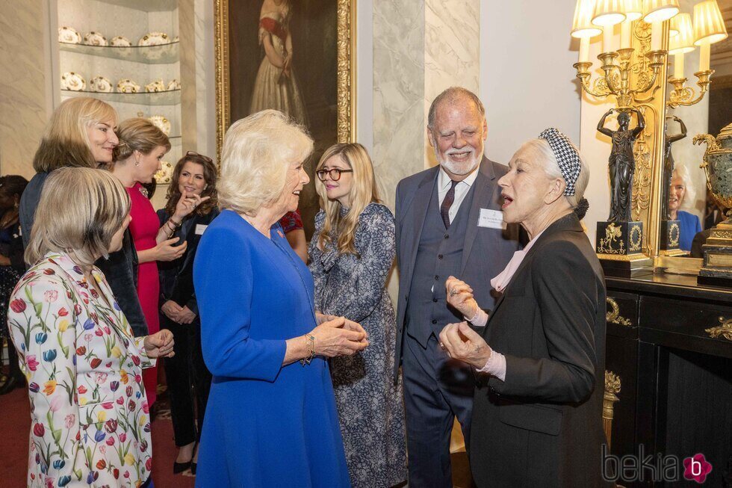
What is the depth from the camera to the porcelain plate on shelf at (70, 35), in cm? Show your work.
Edges: (58, 37), (82, 38)
Actual span across the line of sight ≈ 30.9 cm
Span in the image = √((82 − 58)² + (38 − 37)²) = 24 px
Focal length ≈ 520 px
Depth = focal length × actual span ÷ span in the image = 520 × 30.9 ÷ 24 = 669.5 cm
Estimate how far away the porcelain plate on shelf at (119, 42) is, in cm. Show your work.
Edges: (110, 41), (131, 42)
Actual span across the line of sight ≈ 28.5 cm
Span in the image = √((131 − 110)² + (42 − 41)²) = 21 px
Depth = focal length × actual span ÷ span in the image = 520 × 28.5 ÷ 21 = 705.7 cm
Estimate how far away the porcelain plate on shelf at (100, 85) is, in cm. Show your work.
Edges: (89, 84), (112, 84)
Actual span across the line of sight ≈ 29.8 cm
Span in the image = 112 − 89 = 23 px
Depth = focal length × actual span ÷ span in the image = 520 × 29.8 ÷ 23 = 673.7 cm
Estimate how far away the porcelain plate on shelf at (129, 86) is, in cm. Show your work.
Edges: (116, 87), (140, 87)
Actual span across the line of sight ≈ 32.2 cm
Span in the image = 140 − 116 = 24 px
Depth = focal length × actual span ÷ span in the image = 520 × 32.2 ÷ 24 = 697.7 cm
